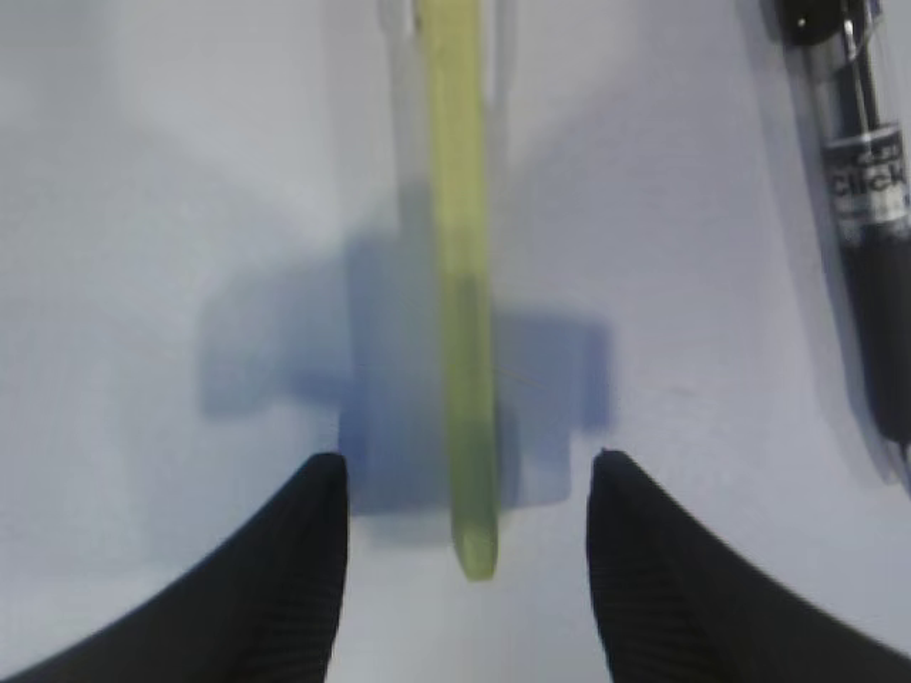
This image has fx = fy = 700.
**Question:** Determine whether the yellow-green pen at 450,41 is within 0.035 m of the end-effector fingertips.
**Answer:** No

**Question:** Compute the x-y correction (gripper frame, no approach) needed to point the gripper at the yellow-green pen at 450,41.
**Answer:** Left by 0.003 m, then up by 0.074 m

